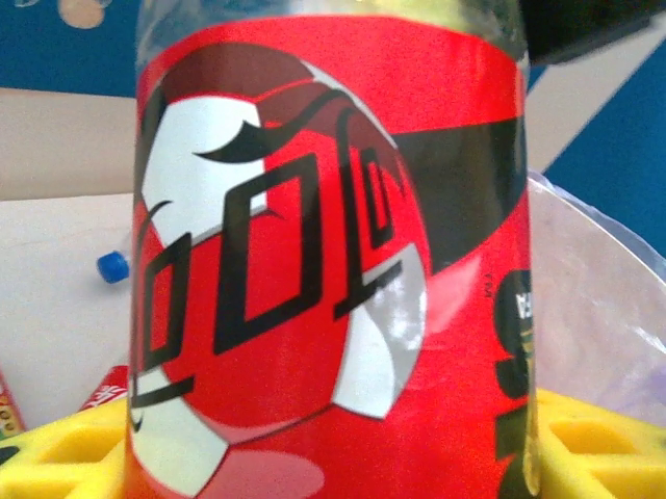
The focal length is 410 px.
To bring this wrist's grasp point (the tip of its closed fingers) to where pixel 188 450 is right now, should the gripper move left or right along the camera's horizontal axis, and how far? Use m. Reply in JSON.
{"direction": "left", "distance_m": 0.019}

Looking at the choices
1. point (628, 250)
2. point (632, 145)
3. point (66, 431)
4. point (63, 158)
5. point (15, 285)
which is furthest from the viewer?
point (632, 145)

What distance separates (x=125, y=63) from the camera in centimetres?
44.7

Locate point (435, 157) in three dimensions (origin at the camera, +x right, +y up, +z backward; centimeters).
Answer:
(1.3, 1.1, -5.0)

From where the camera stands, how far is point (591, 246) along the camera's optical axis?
1.018 feet

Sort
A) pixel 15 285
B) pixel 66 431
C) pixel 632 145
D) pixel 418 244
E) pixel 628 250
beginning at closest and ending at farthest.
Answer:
pixel 418 244, pixel 66 431, pixel 628 250, pixel 15 285, pixel 632 145

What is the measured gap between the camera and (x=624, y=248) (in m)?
0.296

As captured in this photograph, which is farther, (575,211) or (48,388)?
(48,388)

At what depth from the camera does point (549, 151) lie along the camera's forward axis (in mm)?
697

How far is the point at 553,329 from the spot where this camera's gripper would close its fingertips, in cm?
30.0

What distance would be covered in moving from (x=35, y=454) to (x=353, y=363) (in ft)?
0.177

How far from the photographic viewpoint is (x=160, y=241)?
0.052 m

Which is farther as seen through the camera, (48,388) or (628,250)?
(48,388)

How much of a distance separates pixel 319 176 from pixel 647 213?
0.736m

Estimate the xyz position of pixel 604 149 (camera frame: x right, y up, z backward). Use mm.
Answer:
(427, 158, -639)

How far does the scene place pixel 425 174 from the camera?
0.050 m

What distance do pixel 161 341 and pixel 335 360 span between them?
0.022 m

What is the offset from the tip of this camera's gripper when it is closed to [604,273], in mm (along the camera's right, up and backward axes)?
(202, 16, -212)

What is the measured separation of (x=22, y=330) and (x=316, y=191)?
0.443m

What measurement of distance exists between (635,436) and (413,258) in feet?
0.168

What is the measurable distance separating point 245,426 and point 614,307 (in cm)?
33.6

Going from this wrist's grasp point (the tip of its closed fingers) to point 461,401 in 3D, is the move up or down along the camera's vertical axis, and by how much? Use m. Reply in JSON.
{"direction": "up", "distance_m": 0.017}

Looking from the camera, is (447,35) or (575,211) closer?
(447,35)

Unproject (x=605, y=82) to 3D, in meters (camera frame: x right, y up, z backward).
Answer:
(0.421, 0.258, -0.627)

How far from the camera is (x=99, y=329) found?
1.328ft

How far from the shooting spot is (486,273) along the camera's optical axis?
2.00 inches

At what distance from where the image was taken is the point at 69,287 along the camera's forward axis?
42.2 cm
